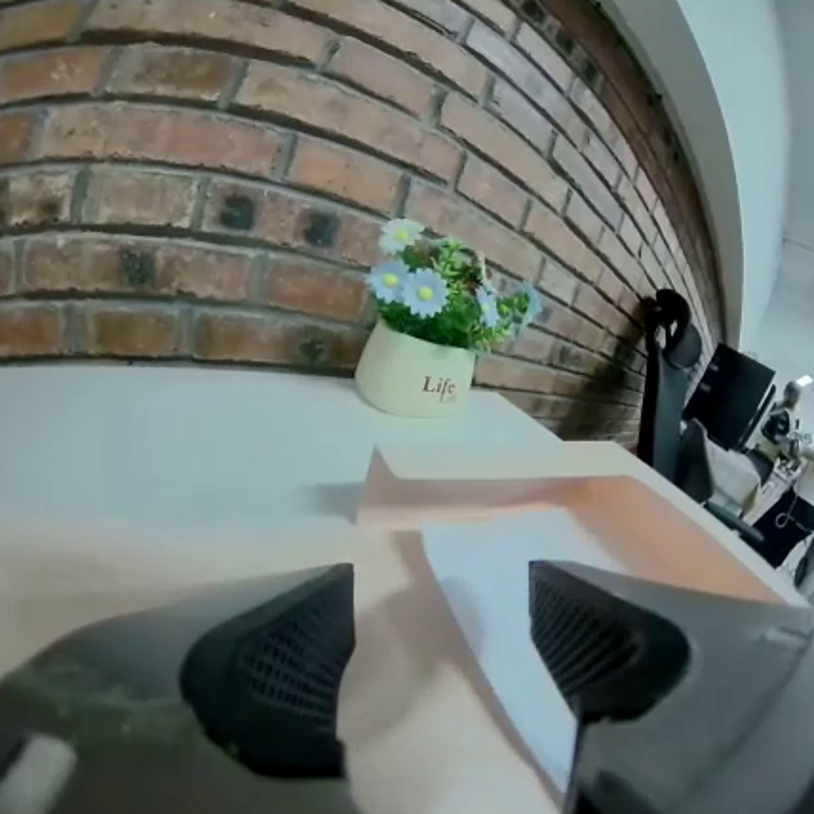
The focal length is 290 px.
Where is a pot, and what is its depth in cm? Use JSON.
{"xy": [419, 368], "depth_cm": 26.0}
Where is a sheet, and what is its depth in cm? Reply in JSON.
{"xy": [489, 620], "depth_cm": 12.0}
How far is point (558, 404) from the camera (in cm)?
62.6
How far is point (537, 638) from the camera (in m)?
0.078
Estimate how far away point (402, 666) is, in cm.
9.1
